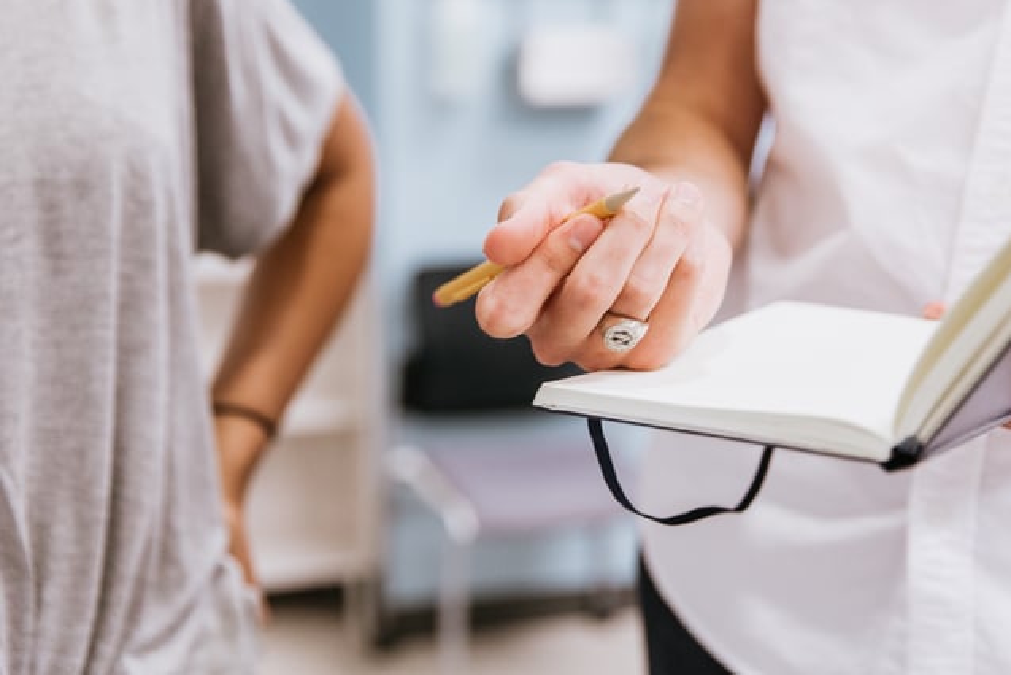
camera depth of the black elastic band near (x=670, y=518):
75 centimeters
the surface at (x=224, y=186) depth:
103 centimeters
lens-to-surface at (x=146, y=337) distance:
88 centimeters
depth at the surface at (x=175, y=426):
93 centimeters
